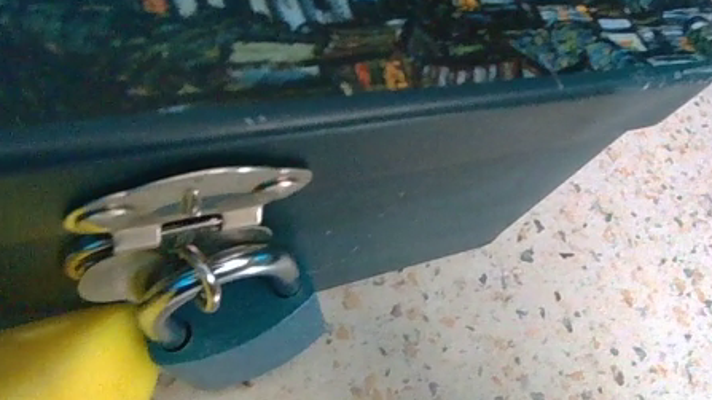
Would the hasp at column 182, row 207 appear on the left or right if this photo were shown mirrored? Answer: right
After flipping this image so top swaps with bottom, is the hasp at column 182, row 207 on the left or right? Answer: left
